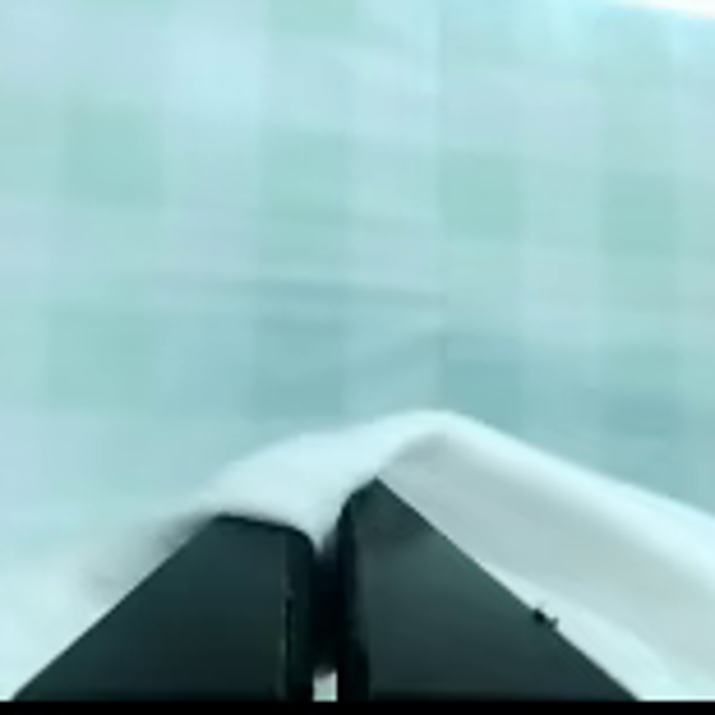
the surface at (x=53, y=126)/the surface at (x=509, y=196) farther from lens = surface at (x=509, y=196)
camera-to-surface at (x=311, y=34) distance (cm) = 44.7
Euclidean the surface at (x=53, y=126)–the surface at (x=53, y=385) (cm) = 9.6
the surface at (x=53, y=385) depth estimate (cm) = 38.9
estimated depth of the surface at (x=279, y=113) (cm) = 43.6
